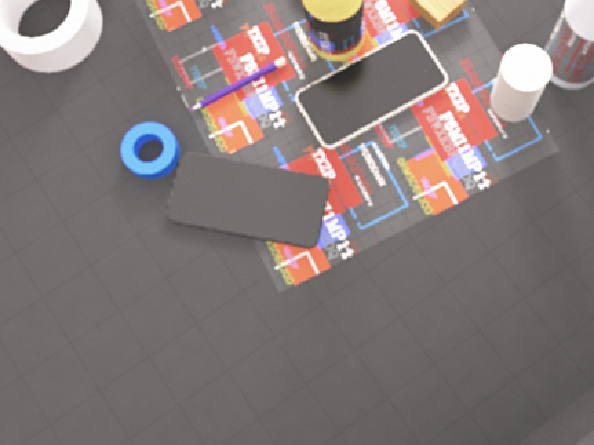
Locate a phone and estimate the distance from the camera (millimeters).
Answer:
(371, 90), 890 millimeters

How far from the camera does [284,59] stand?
90.8 centimetres

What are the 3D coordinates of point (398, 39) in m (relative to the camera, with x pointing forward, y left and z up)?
(0.901, -0.109, 0.196)

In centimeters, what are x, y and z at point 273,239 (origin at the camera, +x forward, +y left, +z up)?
(86.1, 2.3, -1.6)

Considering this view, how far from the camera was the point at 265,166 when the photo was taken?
881 mm

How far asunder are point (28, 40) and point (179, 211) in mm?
237

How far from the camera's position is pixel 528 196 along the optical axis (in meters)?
0.857

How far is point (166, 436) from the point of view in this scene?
83.3 centimetres

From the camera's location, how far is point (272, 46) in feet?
3.021

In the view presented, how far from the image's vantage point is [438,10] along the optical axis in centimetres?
89.1

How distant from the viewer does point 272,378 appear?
0.837 metres

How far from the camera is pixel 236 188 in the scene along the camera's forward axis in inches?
34.54

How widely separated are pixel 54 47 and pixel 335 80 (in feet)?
0.953
